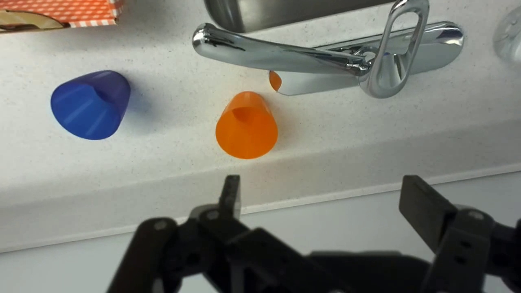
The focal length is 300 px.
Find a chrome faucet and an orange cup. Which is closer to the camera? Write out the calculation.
Chrome faucet: at (310, 70), depth ≈ 31.3 cm
Orange cup: at (246, 131), depth ≈ 42.4 cm
Compare the depths: 31.3 < 42.4
Closer to the camera: chrome faucet
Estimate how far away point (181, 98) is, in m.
0.432
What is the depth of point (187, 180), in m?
0.493
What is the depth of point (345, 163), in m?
0.456
